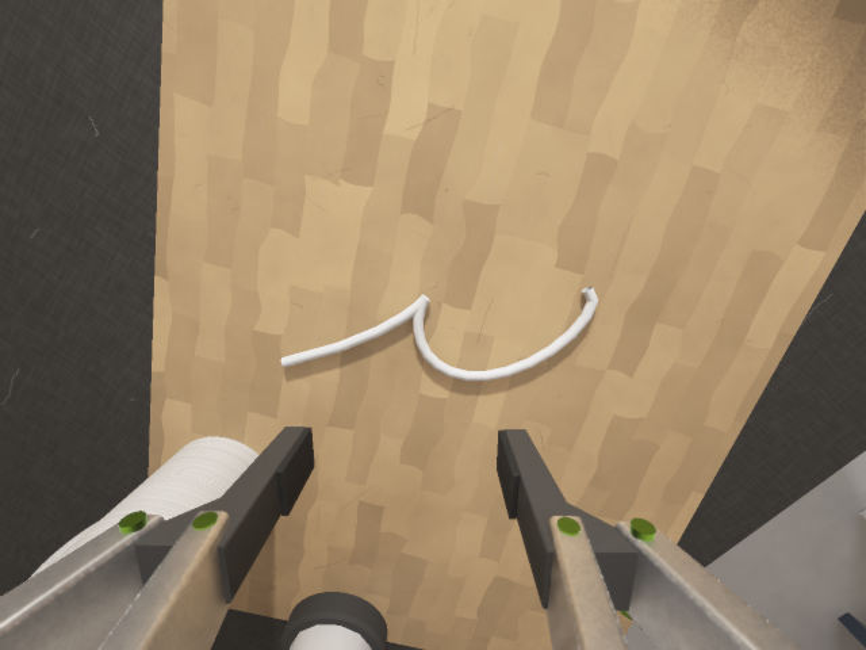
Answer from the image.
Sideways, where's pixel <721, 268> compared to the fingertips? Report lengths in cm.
Right 19.0 centimetres
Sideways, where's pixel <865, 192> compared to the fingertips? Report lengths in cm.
Right 26.4 centimetres
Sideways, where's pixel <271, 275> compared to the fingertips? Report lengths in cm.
Left 9.9 centimetres
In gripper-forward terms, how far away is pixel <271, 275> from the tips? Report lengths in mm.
About 133 millimetres
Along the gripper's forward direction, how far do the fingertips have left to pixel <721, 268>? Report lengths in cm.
About 12.9 centimetres
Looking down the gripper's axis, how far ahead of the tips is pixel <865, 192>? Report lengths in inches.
About 4.9 inches
